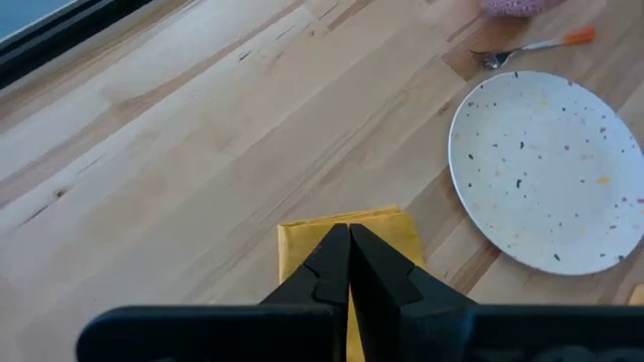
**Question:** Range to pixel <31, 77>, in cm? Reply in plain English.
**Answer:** In camera coordinates, pixel <31, 77> has a depth of 28.8 cm.

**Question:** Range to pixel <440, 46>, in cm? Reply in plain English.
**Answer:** In camera coordinates, pixel <440, 46> has a depth of 34.6 cm.

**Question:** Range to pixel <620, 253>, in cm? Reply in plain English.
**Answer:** In camera coordinates, pixel <620, 253> has a depth of 29.4 cm.

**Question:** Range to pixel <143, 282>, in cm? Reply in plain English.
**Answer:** In camera coordinates, pixel <143, 282> has a depth of 25.3 cm.

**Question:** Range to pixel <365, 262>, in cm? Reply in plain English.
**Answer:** In camera coordinates, pixel <365, 262> has a depth of 7.9 cm.

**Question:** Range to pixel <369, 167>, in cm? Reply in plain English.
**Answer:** In camera coordinates, pixel <369, 167> has a depth of 30.0 cm.

